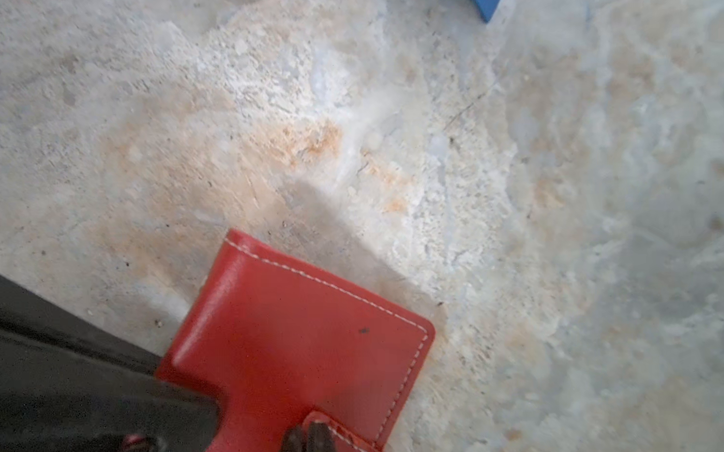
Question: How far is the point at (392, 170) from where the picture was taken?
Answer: about 4.9 inches

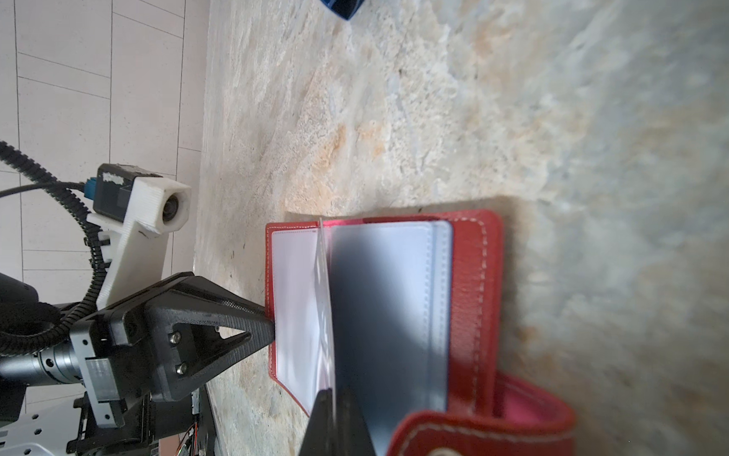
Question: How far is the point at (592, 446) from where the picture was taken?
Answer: about 2.5 inches

